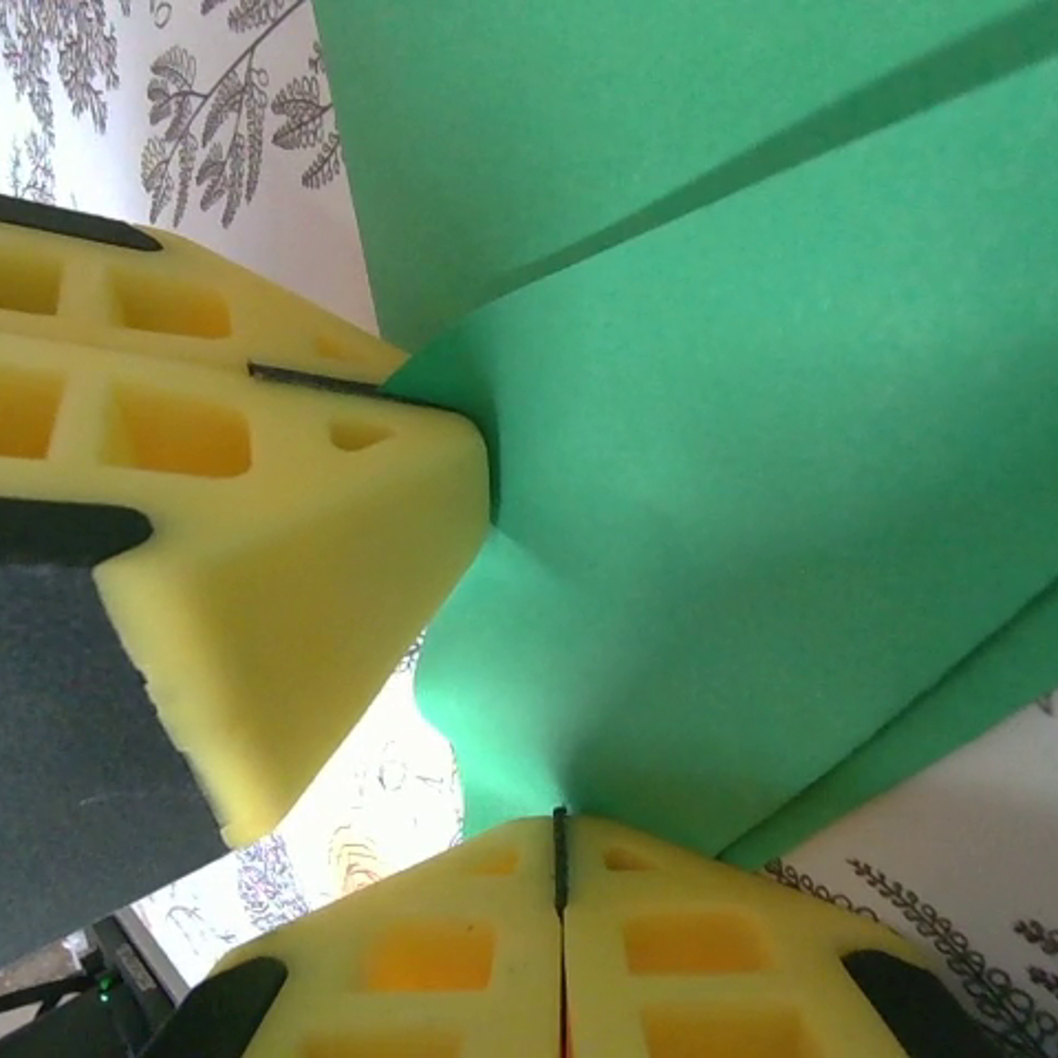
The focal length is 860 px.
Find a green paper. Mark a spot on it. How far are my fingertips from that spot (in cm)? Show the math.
Where the fingertips would meet: at (561, 856), depth ~ 9.3 cm
Green paper: at (812, 428), depth ~ 5.8 cm
Ahead = object depth - fingertip depth = 5.8 - 9.3 = -3.5 cm
Right of the fingertips ~ 1.7 cm
Down from the fingertips ~ -4.2 cm
Distance = sqrt(ahead**2 + right**2 + down**2) = sqrt((-3.5)**2 + 1.7**2 + (-4.2)**2) = 5.7 cm
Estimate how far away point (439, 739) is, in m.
0.113
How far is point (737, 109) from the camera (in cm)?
5.7
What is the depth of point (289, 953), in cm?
6.3
